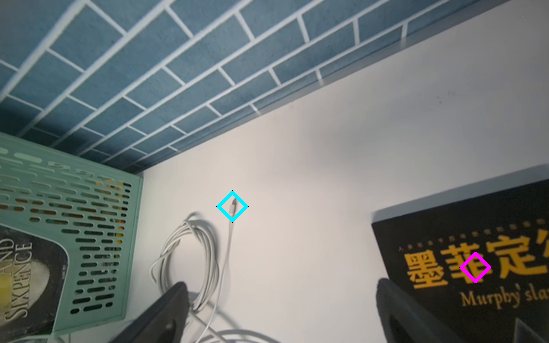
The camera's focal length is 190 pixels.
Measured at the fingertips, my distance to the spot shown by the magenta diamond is 184 mm.
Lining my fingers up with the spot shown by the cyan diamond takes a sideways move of 70 mm left.
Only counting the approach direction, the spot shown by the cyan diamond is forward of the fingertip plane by 190 mm.
